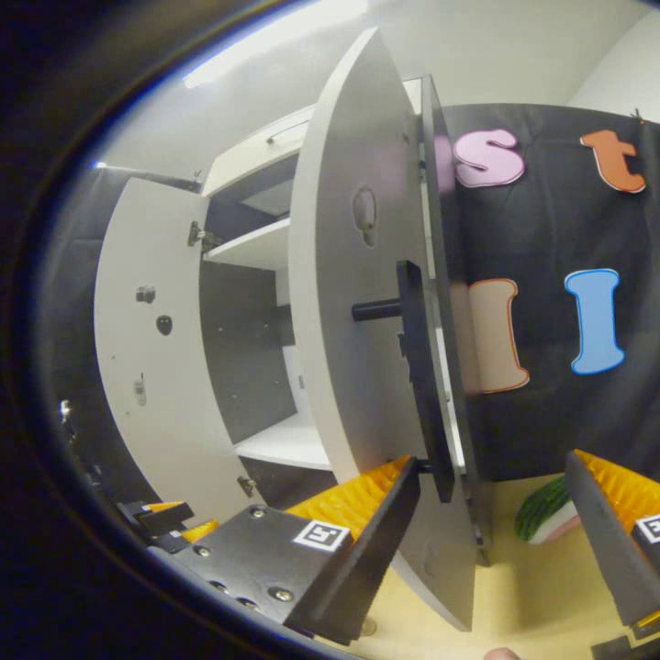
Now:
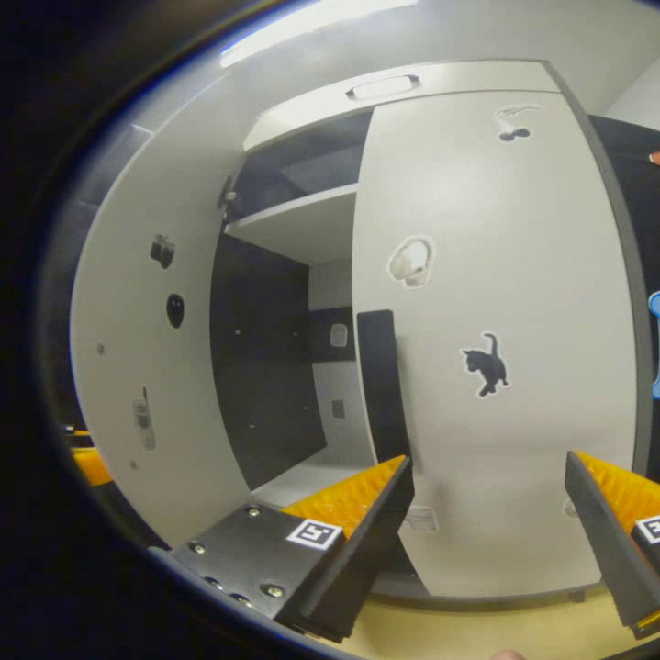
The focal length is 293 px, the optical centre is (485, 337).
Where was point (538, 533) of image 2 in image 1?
hidden
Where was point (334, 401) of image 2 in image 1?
[299, 376]
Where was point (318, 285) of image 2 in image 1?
[283, 285]
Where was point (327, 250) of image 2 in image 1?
[283, 259]
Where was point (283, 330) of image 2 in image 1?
[255, 323]
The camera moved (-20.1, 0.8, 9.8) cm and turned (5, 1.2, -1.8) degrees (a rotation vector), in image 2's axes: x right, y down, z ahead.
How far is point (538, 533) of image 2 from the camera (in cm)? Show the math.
Same point in image 1: hidden, so can't triangulate
Depth ≈ 24.7 cm
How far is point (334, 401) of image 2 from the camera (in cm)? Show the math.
Same point in image 1: (299, 376)
Lens distortion: too large to triangulate
Depth ≈ 58.1 cm
